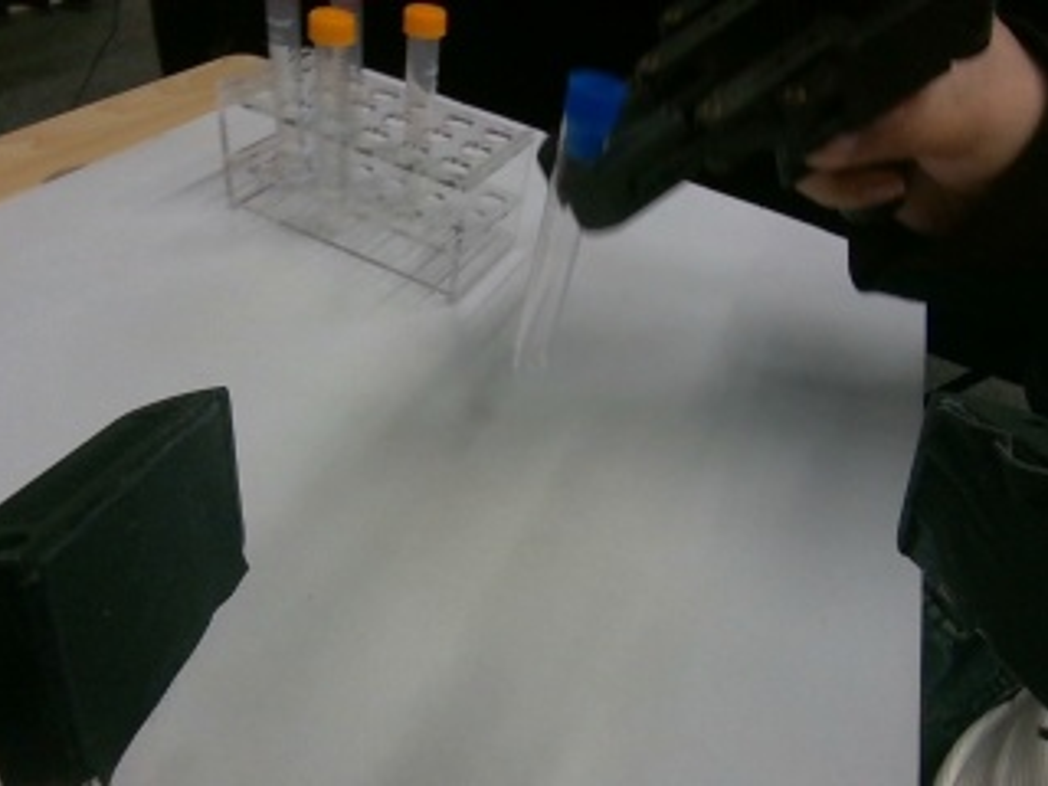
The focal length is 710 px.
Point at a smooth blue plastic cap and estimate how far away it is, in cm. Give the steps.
Position in the image: (597, 90)
Opposite edges: (587, 157), (599, 73)
Apparent span = sqrt((599 - 587)^2 + (157 - 73)^2) = 85 px
Real span ≈ 2.3 cm
Depth = focal length * real span / apparent span = 710 * 2.3 / 85 = 19.2 cm
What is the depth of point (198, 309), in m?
0.352
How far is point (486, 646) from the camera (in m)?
0.249
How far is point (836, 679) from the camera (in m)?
0.261
